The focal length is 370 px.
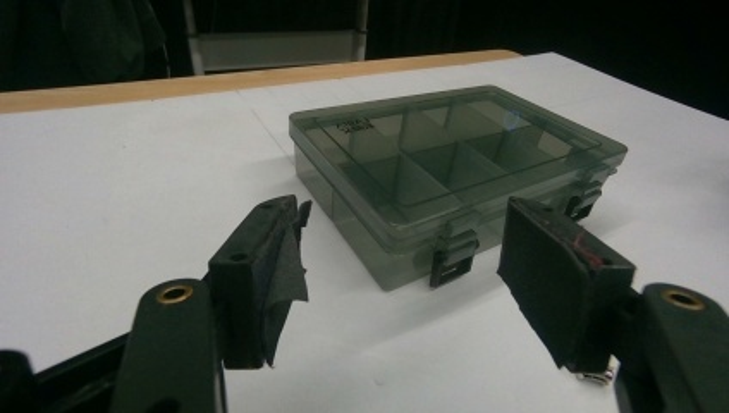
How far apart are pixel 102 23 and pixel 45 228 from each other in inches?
30.80

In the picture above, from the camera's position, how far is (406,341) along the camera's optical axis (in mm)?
181

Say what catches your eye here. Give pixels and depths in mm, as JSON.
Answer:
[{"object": "organiser box", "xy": [456, 169], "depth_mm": 266}]

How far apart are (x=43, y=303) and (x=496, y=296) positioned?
0.746 ft

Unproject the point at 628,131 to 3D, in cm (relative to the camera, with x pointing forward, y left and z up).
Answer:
(41.1, -29.2, 8.4)

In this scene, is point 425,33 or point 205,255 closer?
point 205,255

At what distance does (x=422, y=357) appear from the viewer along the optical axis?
0.576 ft

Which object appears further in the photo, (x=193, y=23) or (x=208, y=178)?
(x=193, y=23)

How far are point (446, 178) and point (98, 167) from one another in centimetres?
24.9

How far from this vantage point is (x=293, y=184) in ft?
0.884

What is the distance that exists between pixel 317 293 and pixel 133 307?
89 mm

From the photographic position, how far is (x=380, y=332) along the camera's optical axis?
183 millimetres

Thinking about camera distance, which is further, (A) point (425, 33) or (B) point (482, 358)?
(A) point (425, 33)

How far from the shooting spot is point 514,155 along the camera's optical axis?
0.914ft

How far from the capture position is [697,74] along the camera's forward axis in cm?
73.8

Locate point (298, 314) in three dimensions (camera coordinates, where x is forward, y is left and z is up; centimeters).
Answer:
(18.6, 3.3, -5.3)

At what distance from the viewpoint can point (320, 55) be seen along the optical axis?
64.75 inches

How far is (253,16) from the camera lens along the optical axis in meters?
1.497
